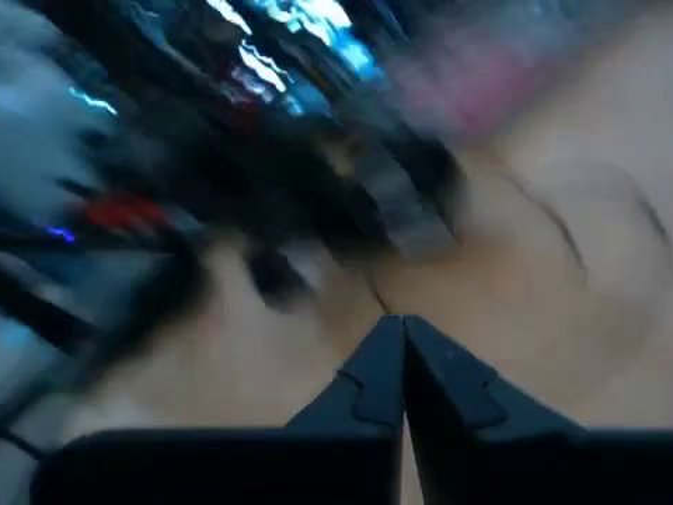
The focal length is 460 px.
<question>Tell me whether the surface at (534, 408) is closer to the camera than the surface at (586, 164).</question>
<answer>Yep.</answer>
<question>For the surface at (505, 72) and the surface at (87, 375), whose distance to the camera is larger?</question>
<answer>the surface at (87, 375)</answer>
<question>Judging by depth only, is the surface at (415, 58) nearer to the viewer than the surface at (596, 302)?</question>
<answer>Nope.</answer>
